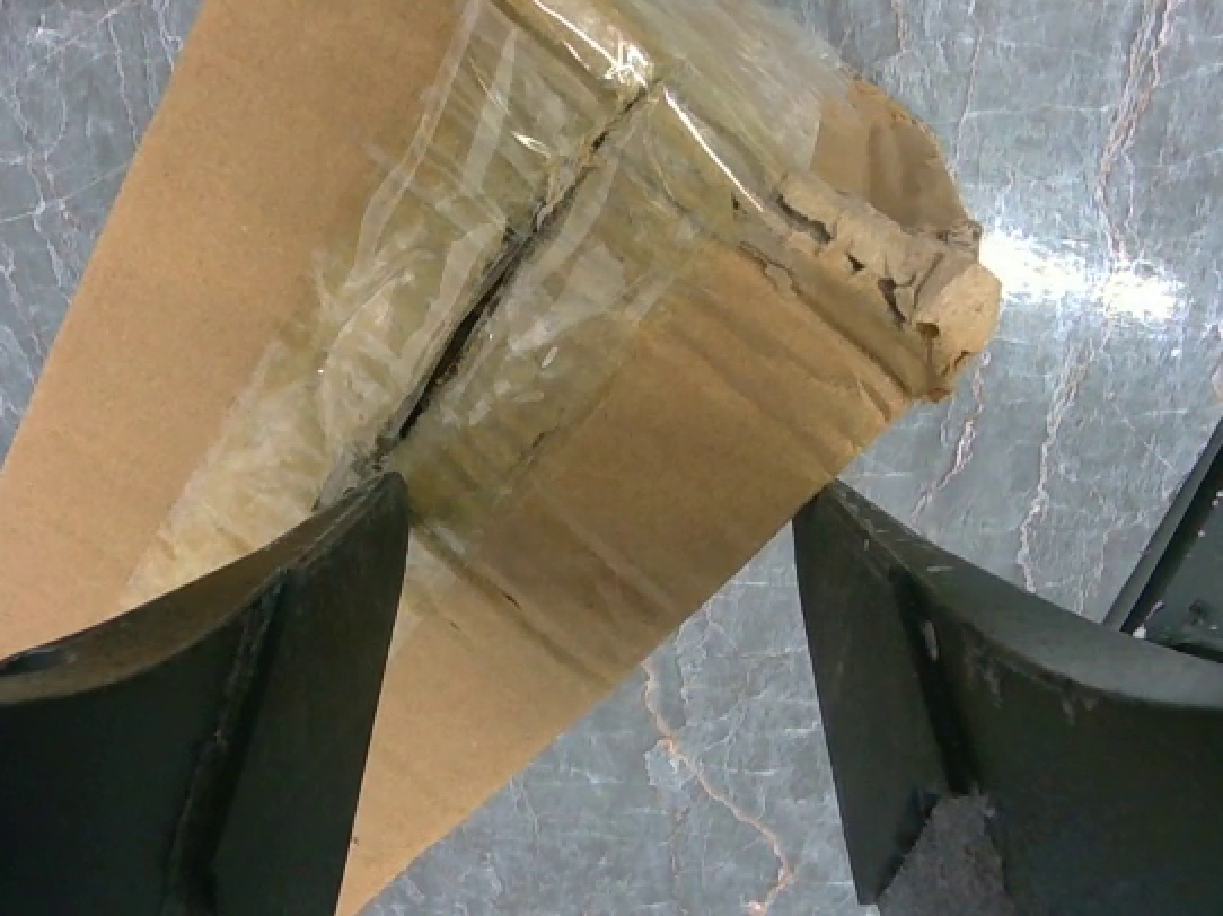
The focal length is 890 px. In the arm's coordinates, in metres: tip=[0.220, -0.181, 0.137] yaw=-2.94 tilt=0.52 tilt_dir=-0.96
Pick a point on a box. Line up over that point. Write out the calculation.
Box: pixel (502, 210)
Going straight down, the gripper lands at: (598, 489)
Error right in the image ≈ -0.010 m
Error up in the image ≈ 0.049 m
Image right, in the arm's axes = (cos(yaw), sin(yaw)) = (cos(-2.94), sin(-2.94)) = (-0.980, -0.200)
Image up, in the arm's axes = (-sin(yaw), cos(yaw)) = (0.200, -0.980)
Move = error right · image right + error up · image up = -0.010 · (-0.980, -0.200) + 0.049 · (0.200, -0.980) = (0.020, -0.046) m
New position = tip + move = (0.220, -0.181) + (0.020, -0.046) = (0.240, -0.227) m
Length of the move = √(0.020² + (-0.046)²) = 0.050 m
Lined up before moving (within 0.02 m)? 0.050 ≥ 0.02, so no
